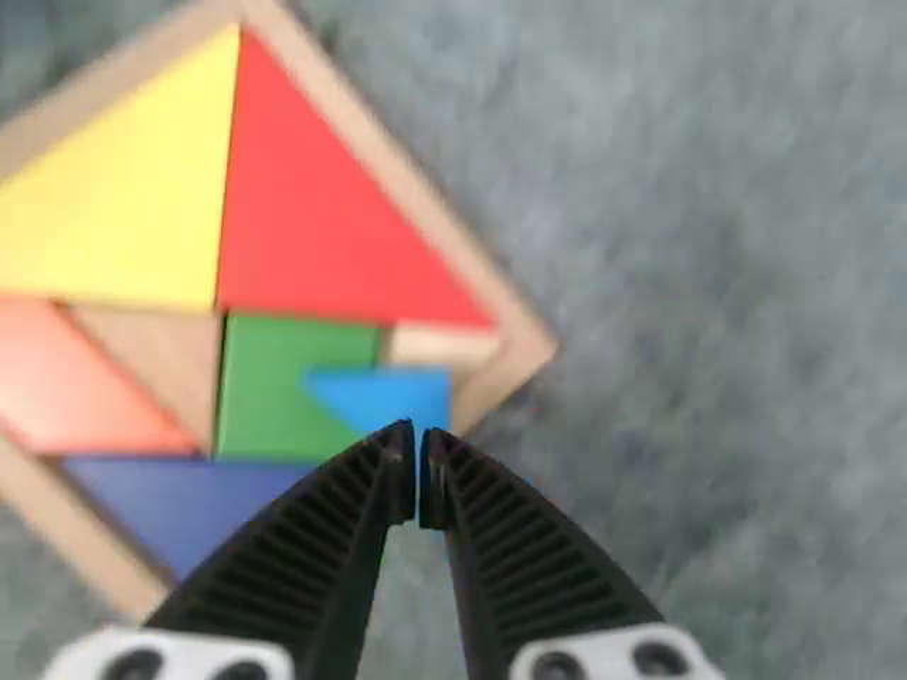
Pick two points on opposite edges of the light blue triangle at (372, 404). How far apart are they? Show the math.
Real size ~ 3.1 cm
Edge pixels: (318, 404), (448, 404)
Apparent size = 448 - 318 = 130 px
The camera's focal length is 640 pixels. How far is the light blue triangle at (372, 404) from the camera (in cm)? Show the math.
Depth = focal length * real size / apparent size = 640 * 3.1 / 130 = 15.3 cm
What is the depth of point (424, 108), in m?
0.172
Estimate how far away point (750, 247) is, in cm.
18.7
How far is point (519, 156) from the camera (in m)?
0.176
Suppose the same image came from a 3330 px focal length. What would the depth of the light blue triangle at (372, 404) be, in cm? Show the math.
Depth = focal length * real size / apparent size = 3330 * 3.1 / 130 = 79.4 cm
